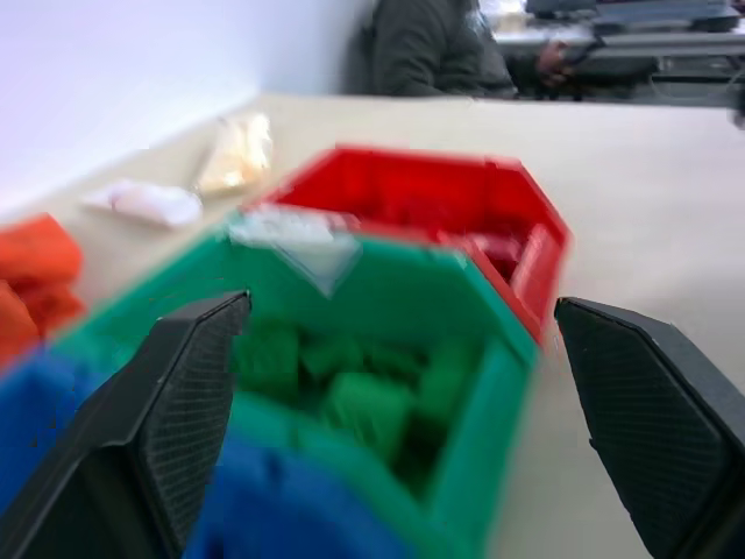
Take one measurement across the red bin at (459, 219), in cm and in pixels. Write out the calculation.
Real span ≈ 19.0 cm
Opposite edges: (322, 156), (559, 265)
Span in pixels = √((559 - 322)² + (265 - 156)²) = 261 px
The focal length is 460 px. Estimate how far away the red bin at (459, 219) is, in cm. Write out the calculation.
Distance from the camera = focal length · real span / span in pixels = 460 · 19.0 / 261 = 33.5 cm
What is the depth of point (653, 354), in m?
0.070
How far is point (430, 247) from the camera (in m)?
0.220
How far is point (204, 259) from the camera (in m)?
0.241
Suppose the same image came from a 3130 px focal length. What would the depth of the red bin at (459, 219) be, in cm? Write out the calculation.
Distance from the camera = focal length · real span / span in pixels = 3130 · 19.0 / 261 = 227.9 cm
